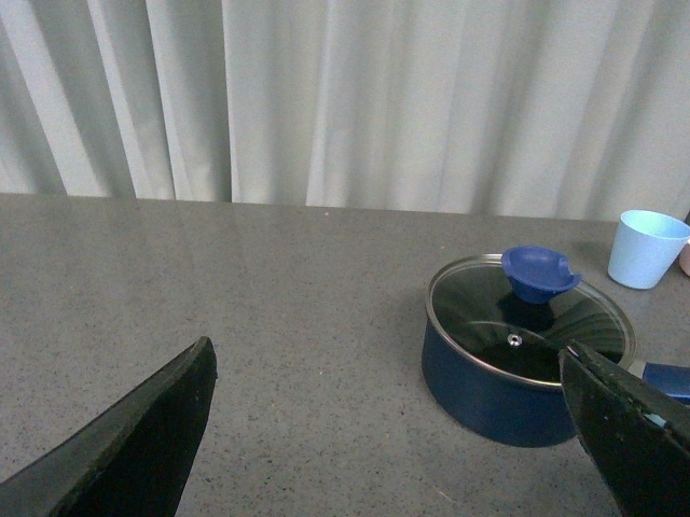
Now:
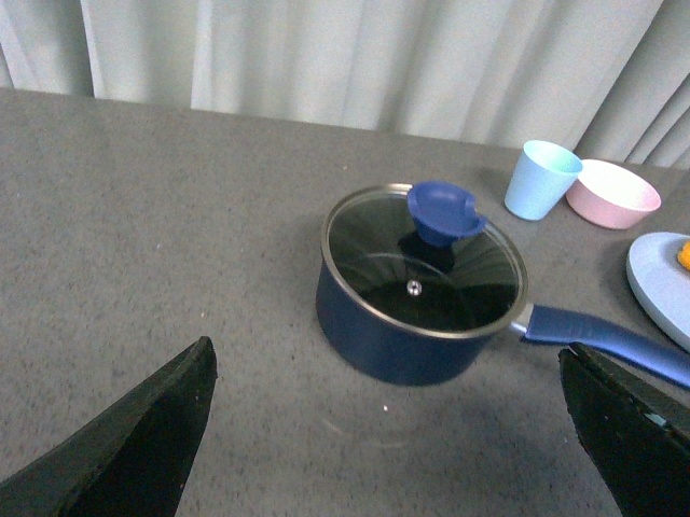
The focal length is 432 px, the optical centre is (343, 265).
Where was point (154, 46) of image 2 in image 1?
[279, 159]
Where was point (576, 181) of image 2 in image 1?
[685, 245]
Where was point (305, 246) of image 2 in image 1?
[409, 315]
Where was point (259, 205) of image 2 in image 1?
[366, 281]
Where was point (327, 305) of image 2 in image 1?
[432, 363]
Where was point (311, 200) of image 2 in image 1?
[412, 276]
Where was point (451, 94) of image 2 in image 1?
[541, 175]
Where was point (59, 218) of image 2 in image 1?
[206, 294]
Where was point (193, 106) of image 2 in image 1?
[308, 203]
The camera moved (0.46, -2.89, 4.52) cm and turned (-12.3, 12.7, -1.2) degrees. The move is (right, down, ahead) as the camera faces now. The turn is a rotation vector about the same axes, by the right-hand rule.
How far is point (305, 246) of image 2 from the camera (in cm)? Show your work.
Same point in image 1: (409, 315)
Lens distortion: small
Corrected for the turn = (409, 315) rotated by (12.3, -12.7, 1.2) degrees = (312, 222)
Disparity in y = 222 - 246 = -24 px
Pixels from centre = 222 - 265 = -43 px
Depth = (focal length × move down - pixels from centre × move ahead) / disparity = (432 × (-2.89) - (-43) × 4.52) / (-24) = (-1248.48 - (-194.36)) / (-24) = -1054.12 / (-24) = 43.9 cm
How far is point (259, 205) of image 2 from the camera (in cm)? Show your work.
Same point in image 1: (366, 281)
Lens distortion: small
Corrected for the turn = (366, 281) rotated by (12.3, -12.7, 1.2) degrees = (269, 186)
Disparity in y = 186 - 205 = -19 px
Pixels from centre = 186 - 265 = -79 px
Depth = (focal length × move down - pixels from centre × move ahead) / disparity = (432 × (-2.89) - (-79) × 4.52) / (-19) = (-1248.48 - (-357.08)) / (-19) = -891.4 / (-19) = 46.9 cm
